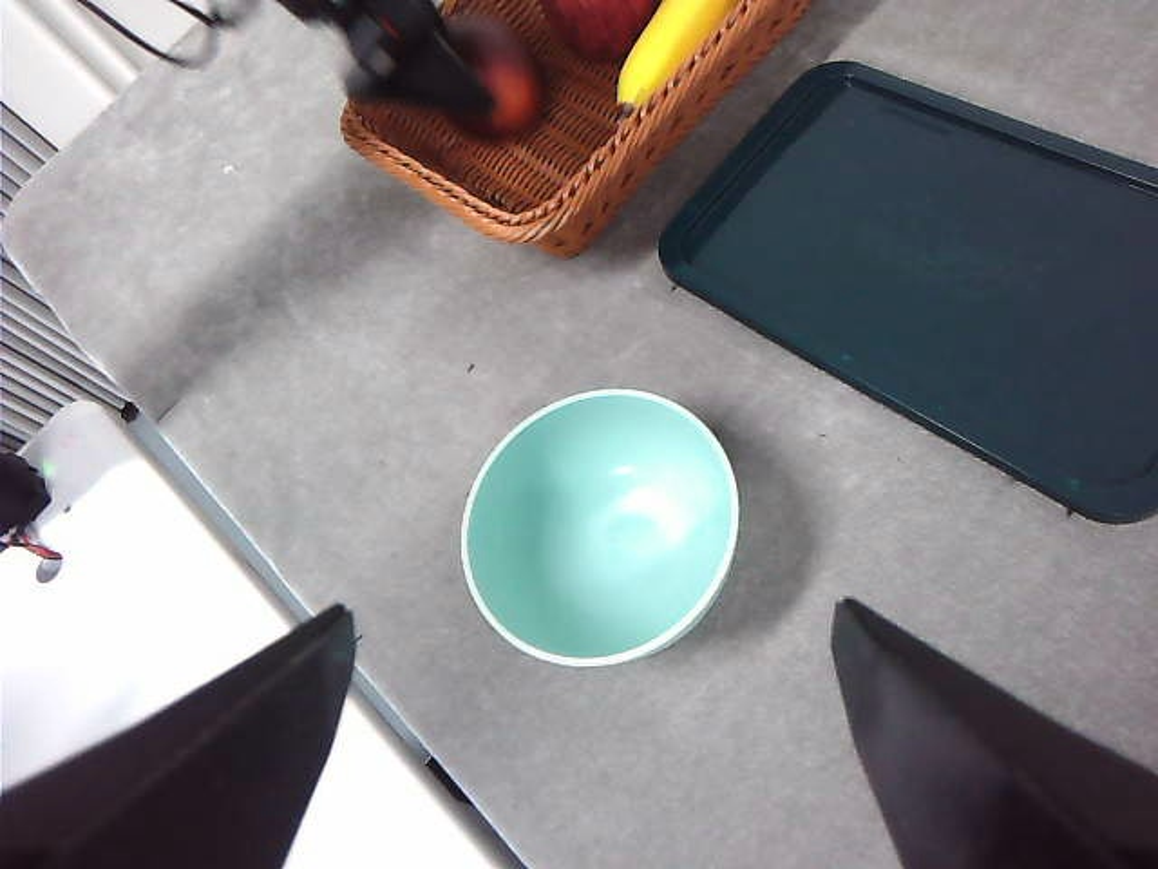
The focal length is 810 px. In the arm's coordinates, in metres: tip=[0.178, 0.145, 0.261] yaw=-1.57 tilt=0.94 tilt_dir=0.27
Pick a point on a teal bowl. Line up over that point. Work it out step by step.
Teal bowl: pixel (601, 524)
Where the gripper would land: (797, 801)
Gap right in the picture: about -0.078 m
Gap up in the picture: about 0.124 m
Picture right, in the arm's axes = (cos(yaw), sin(yaw)) = (cos(-1.57), sin(-1.57)) = (0.001, -1.000)
Picture up, in the arm's axes = (-sin(yaw), cos(yaw)) = (1.000, 0.001)
Move = gap right * picture right + gap up * picture up = -0.078 * (0.001, -1.000) + 0.124 * (1.000, 0.001) = (0.124, 0.078) m
Goal = tip + move = (0.178, 0.145) + (0.124, 0.078) = (0.302, 0.223) m
Distance to move = sqrt(0.124^2 + 0.078^2) = 0.146 m
Already lined up (within 0.02 m)? 0.146 >= 0.02, so no
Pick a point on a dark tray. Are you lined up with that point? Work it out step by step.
Dark tray: pixel (954, 254)
Where the gripper would land: (797, 801)
Gap right in the picture: about 0.103 m
Gap up in the picture: about 0.239 m
Picture right, in the arm's axes = (cos(yaw), sin(yaw)) = (cos(-1.57), sin(-1.57)) = (0.001, -1.000)
Picture up, in the arm's axes = (-sin(yaw), cos(yaw)) = (1.000, 0.001)
Move = gap right * picture right + gap up * picture up = 0.103 * (0.001, -1.000) + 0.239 * (1.000, 0.001) = (0.239, -0.103) m
Goal = tip + move = (0.178, 0.145) + (0.239, -0.103) = (0.417, 0.042) m
Distance to move = sqrt(0.239^2 + (-0.103)^2) = 0.260 m
Lined up (within 0.02 m)? 0.260 >= 0.02, so no
